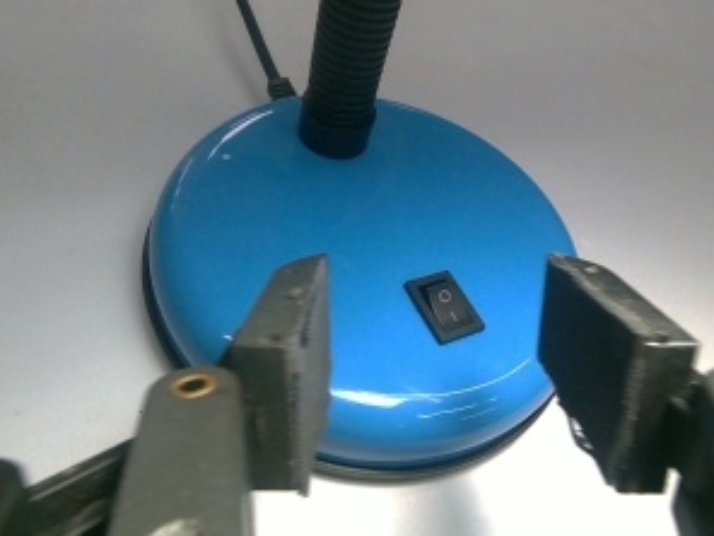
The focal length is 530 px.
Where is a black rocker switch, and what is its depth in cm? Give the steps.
Pixel: (442, 303)
Edge pixels: (427, 279), (461, 334)
Size in pixels = sqrt((461 - 427)**2 + (334 - 279)**2) = 65 px
Actual size ~ 1.8 cm
Distance = focal length * actual size / size in pixels = 530 * 1.8 / 65 = 14.7 cm
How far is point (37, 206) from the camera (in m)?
0.17
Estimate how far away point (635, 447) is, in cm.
7.7
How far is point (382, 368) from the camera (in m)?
0.13
